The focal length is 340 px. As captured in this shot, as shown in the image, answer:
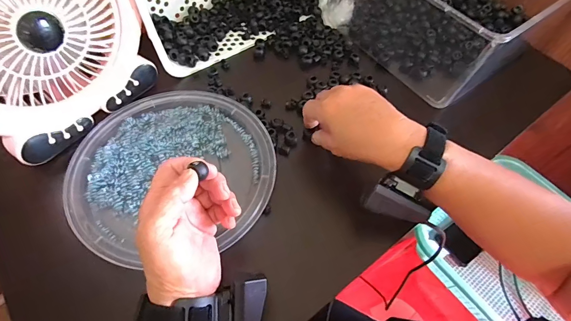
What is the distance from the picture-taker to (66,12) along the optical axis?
0.35 meters

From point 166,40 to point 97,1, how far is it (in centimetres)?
13.2

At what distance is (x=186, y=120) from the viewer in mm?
444

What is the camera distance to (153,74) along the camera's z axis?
47.3cm

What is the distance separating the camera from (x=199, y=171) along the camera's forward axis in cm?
27.8

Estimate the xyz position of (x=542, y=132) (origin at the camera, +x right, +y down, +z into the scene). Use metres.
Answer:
(0.614, -0.067, 0.802)

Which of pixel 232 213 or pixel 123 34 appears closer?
pixel 232 213

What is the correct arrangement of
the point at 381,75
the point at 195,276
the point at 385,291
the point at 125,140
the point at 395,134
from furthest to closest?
the point at 385,291, the point at 381,75, the point at 125,140, the point at 395,134, the point at 195,276

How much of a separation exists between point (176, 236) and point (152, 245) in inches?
0.69

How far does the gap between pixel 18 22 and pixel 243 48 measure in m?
0.29

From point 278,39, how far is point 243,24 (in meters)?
0.07

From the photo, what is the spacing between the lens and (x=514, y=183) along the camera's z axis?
0.33 metres

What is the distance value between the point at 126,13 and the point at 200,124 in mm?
164

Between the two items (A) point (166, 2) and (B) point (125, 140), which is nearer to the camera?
(B) point (125, 140)

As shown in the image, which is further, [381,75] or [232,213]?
[381,75]

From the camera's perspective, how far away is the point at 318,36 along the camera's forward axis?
1.802 ft

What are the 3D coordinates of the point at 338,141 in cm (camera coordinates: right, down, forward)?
(5.7, -2.0, 36.4)

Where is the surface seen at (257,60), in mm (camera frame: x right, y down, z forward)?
(-45, -160, 536)

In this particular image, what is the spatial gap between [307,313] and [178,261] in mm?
165

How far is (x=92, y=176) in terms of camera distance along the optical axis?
15.58 inches

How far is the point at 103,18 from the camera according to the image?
39.6 cm

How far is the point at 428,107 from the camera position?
0.48m

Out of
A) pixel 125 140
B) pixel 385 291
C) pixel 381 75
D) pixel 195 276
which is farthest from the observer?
pixel 385 291
